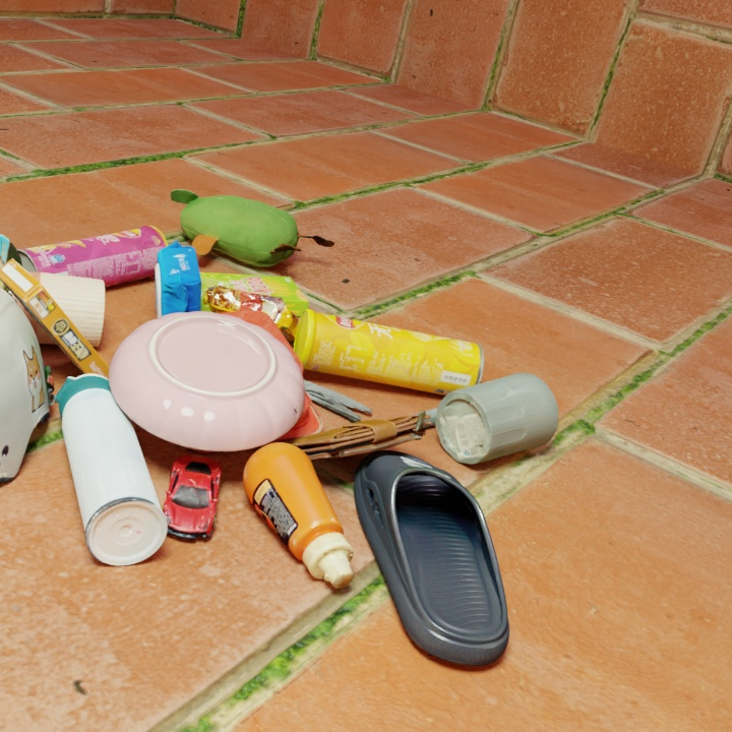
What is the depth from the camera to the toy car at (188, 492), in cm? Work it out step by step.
Edges: (197, 454), (184, 539)
Physical span across the view ≈ 7.7 cm
Span in the image = sqrt((197 - 184)^2 + (539 - 454)^2) = 86 px
Focal length ≈ 930 px
Distance = focal length * physical span / span in the image = 930 * 7.7 / 86 = 83.3 cm
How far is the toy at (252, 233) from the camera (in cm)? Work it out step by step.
Edges: (179, 216), (334, 245)
Physical span across the view ≈ 23.5 cm
Span in the image = sqrt((334 - 179)^2 + (245 - 216)^2) = 158 px
Distance = focal length * physical span / span in the image = 930 * 23.5 / 158 = 138.3 cm
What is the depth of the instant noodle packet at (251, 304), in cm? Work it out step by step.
Edges: (207, 288), (296, 324)
Physical span across the view ≈ 11.7 cm
Span in the image = sqrt((296 - 207)^2 + (324 - 288)^2) = 96 px
Distance = focal length * physical span / span in the image = 930 * 11.7 / 96 = 113.3 cm
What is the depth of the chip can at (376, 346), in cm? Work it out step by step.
Edges: (294, 336), (482, 375)
Physical span across the view ≈ 22.4 cm
Span in the image = sqrt((482 - 294)^2 + (375 - 336)^2) = 192 px
Distance = focal length * physical span / span in the image = 930 * 22.4 / 192 = 108.5 cm
